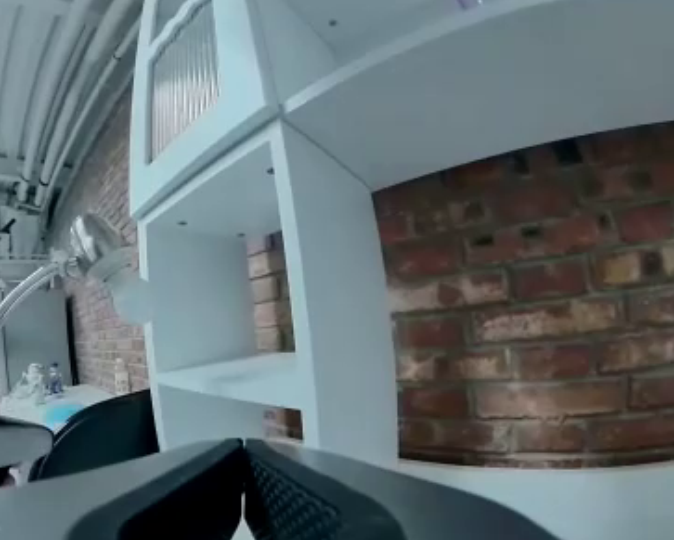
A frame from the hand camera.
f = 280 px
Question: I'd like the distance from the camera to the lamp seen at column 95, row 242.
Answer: About 19.7 cm.

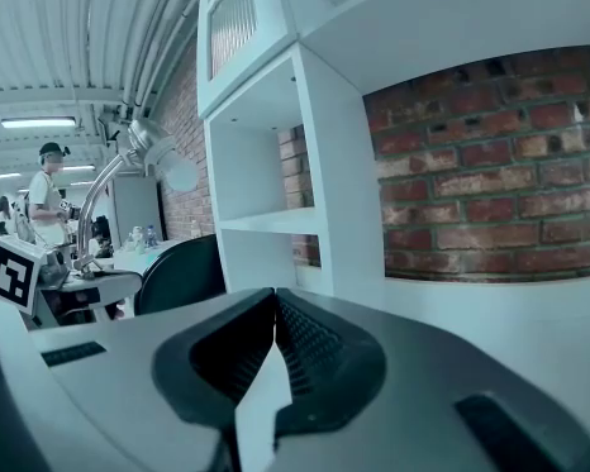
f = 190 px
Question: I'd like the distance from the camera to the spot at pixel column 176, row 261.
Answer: About 37.5 cm.

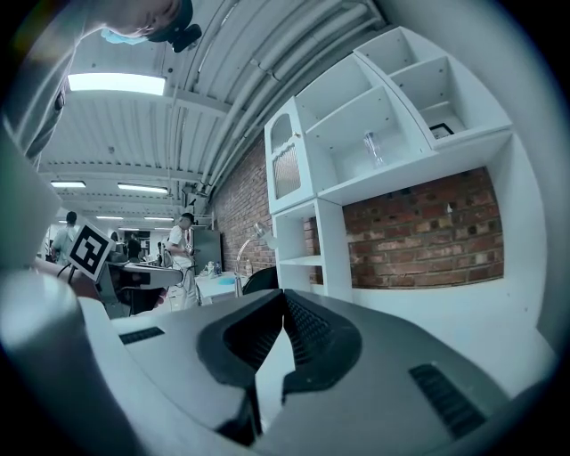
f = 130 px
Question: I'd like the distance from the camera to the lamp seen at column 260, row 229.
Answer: About 50.3 cm.

